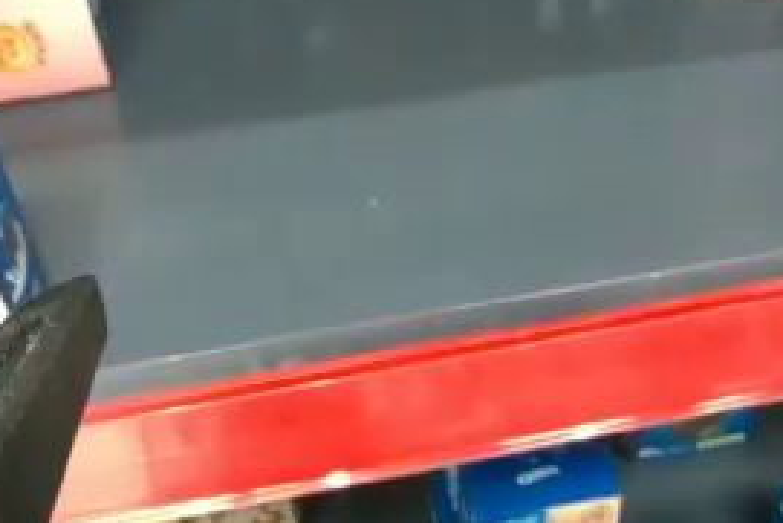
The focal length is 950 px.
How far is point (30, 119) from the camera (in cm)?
36.6
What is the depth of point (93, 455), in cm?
27.7
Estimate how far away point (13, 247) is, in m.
0.279
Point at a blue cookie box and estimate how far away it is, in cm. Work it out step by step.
Pixel: (515, 486)
Opposite edges: (460, 520), (616, 477)
Span in the image = sqrt((616 - 460)^2 + (520 - 477)^2) = 162 px
True span: about 9.7 cm
Depth = focal length * true span / span in the image = 950 * 9.7 / 162 = 56.9 cm
